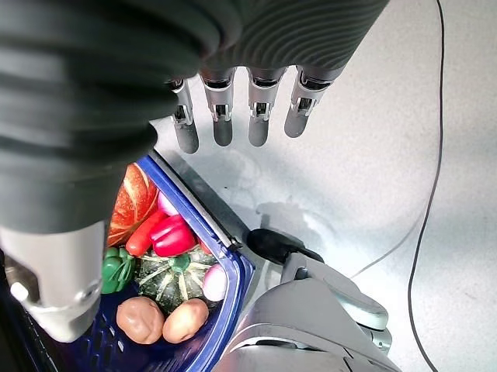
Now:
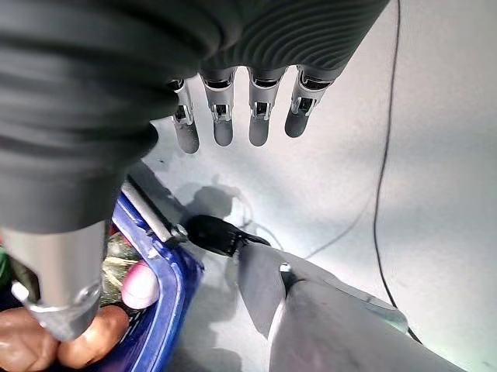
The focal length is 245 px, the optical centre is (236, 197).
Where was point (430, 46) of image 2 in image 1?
[481, 47]
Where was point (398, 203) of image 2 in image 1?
[460, 212]
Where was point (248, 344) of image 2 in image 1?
hidden
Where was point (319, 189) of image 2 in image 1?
[369, 202]
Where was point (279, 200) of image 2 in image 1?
[330, 214]
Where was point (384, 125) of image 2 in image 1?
[436, 133]
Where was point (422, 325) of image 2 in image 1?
[495, 338]
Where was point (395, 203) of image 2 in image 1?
[456, 212]
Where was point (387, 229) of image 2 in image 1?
[449, 239]
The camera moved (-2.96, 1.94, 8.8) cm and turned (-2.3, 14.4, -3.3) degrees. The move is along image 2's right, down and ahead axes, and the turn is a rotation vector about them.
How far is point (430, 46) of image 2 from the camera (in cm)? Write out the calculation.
Same point in image 1: (481, 47)
Lens distortion: too large to triangulate
Estimated depth ≈ 60.2 cm
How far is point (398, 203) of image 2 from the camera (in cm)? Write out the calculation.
Same point in image 1: (460, 212)
Lens distortion: small
Corrected for the turn = (460, 212) rotated by (2.3, -14.4, 3.3) degrees = (365, 210)
Disparity in x = 365 - 398 = -33 px
Pixels from centre = 365 - 236 = 129 px
Depth = (focal length × move right - pixels from centre × move ahead) / disparity = (245 × (-2.96) - 129 × 8.8) / (-33) = (-725.2 - 1135.2) / (-33) = -1860.4 / (-33) = 56.4 cm
